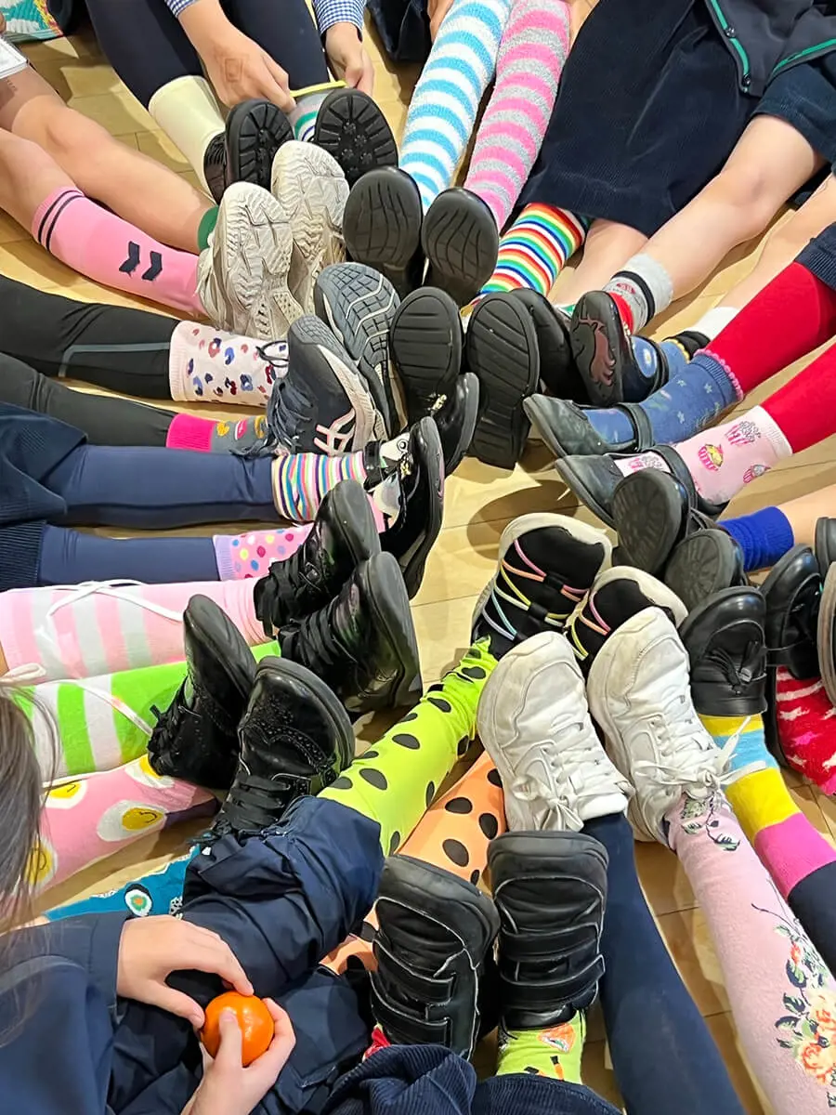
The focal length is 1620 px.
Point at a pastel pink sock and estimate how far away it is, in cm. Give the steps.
Location: (111, 816)
Endpoints: (39, 847), (204, 790)
Size in pixels = sqrt((204 - 39)^2 + (847 - 790)^2) = 175 px
Real size: about 17.0 cm
Depth = focal length * real size / size in pixels = 1620 * 17.0 / 175 = 157.4 cm
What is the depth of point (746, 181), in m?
2.086
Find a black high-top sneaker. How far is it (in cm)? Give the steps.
Location: (434, 958)
Endpoints: (418, 859), (442, 1044)
Size in pixels = sqrt((442 - 418)^2 + (1044 - 859)^2) = 187 px
Real size: about 16.4 cm
Depth = focal length * real size / size in pixels = 1620 * 16.4 / 187 = 142.1 cm
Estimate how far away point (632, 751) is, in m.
1.640
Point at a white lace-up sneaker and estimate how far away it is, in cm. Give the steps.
Location: (653, 719)
Endpoints: (631, 617), (667, 842)
Size in pixels = sqrt((667 - 631)^2 + (842 - 617)^2) = 228 px
Real size: about 22.8 cm
Depth = focal length * real size / size in pixels = 1620 * 22.8 / 228 = 162.0 cm
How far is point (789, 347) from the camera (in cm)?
190.5
